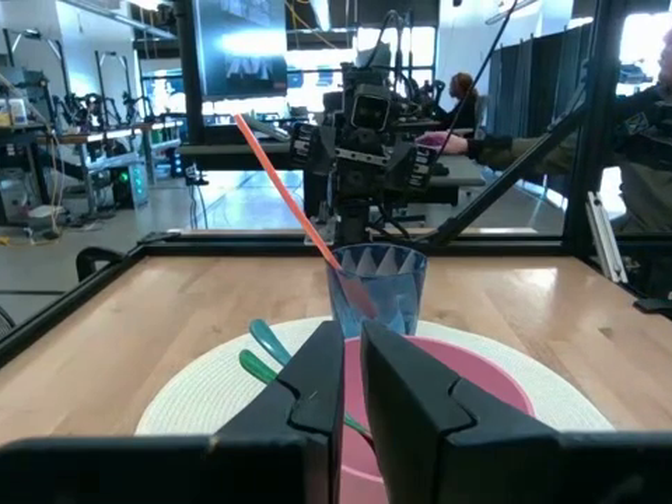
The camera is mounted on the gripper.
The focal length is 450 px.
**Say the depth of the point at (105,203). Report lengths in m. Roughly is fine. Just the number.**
5.0

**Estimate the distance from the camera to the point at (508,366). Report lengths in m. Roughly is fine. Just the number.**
0.4

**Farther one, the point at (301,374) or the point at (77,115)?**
point at (77,115)

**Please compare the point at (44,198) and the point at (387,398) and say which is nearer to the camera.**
point at (387,398)

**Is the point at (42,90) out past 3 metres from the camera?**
yes

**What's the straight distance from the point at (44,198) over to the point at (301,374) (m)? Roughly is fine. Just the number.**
5.5

